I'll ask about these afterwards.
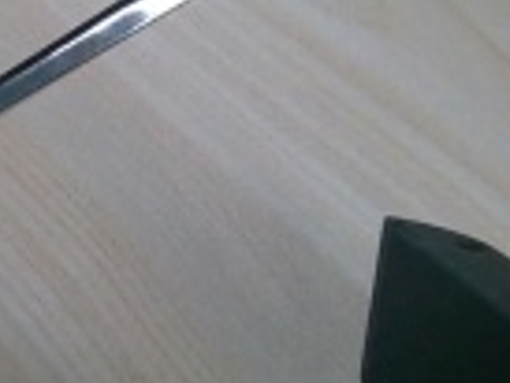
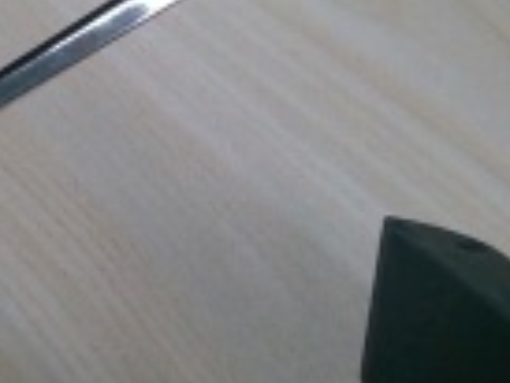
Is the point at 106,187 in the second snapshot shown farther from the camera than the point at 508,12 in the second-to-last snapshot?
No
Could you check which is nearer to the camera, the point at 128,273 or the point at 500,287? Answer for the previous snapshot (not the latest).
The point at 500,287
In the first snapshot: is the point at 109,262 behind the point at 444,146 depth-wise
No
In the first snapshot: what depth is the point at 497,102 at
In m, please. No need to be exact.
0.18 m
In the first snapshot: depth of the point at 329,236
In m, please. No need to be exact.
0.16 m
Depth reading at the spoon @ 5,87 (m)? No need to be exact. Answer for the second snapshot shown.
0.15 m
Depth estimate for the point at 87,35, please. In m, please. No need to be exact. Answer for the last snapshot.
0.16 m
